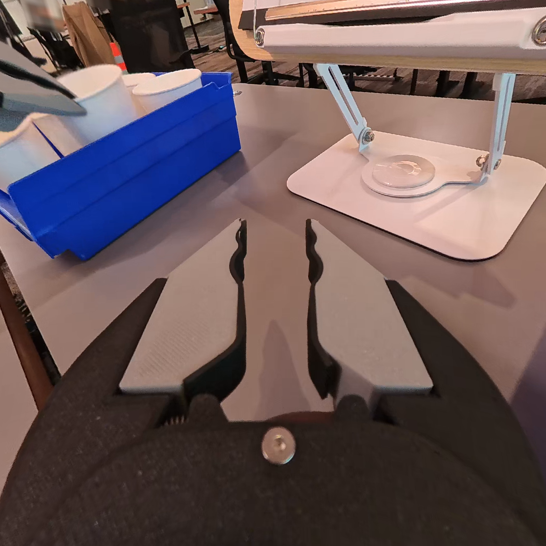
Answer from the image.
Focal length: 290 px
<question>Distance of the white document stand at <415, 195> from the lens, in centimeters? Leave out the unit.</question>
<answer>27</answer>
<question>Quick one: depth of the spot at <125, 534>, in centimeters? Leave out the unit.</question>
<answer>4</answer>
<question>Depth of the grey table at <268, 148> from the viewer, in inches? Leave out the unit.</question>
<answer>16</answer>
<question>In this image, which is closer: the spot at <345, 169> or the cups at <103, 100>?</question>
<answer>cups at <103, 100></answer>
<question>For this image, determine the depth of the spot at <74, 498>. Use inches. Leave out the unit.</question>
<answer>2</answer>
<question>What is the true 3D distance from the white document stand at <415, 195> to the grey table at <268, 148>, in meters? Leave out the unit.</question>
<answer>0.23</answer>
